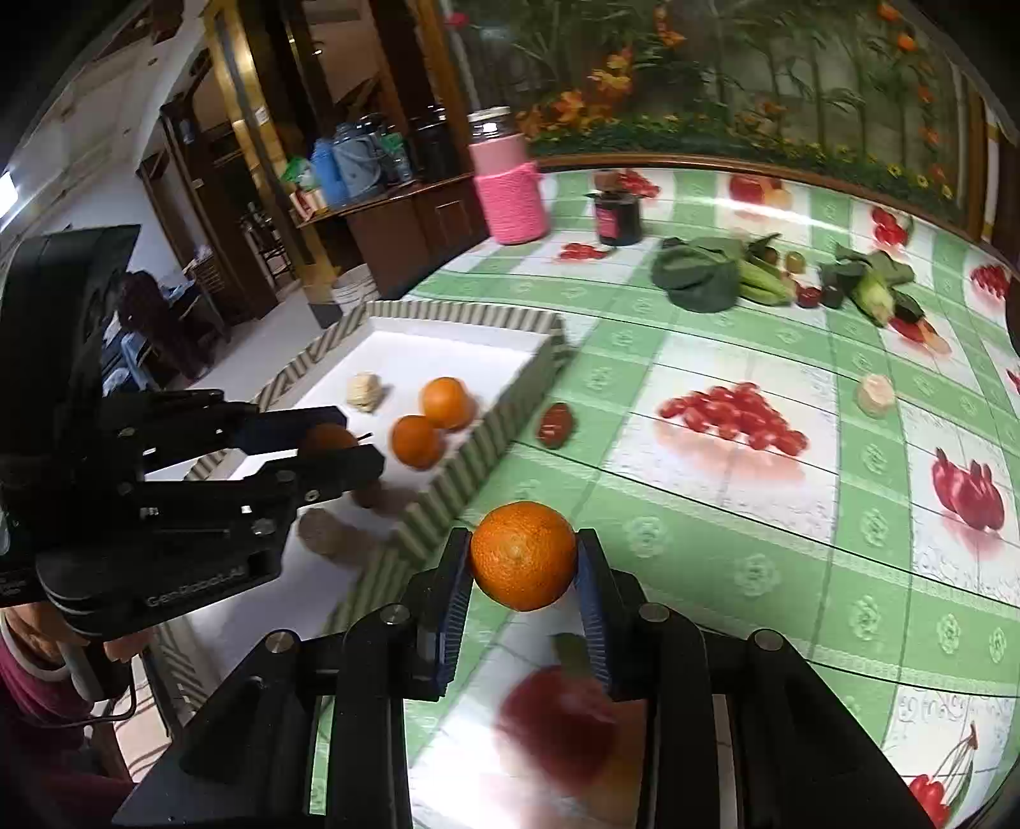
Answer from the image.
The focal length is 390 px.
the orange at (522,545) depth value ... 10.4 centimeters
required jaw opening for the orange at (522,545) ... 3.0 centimeters
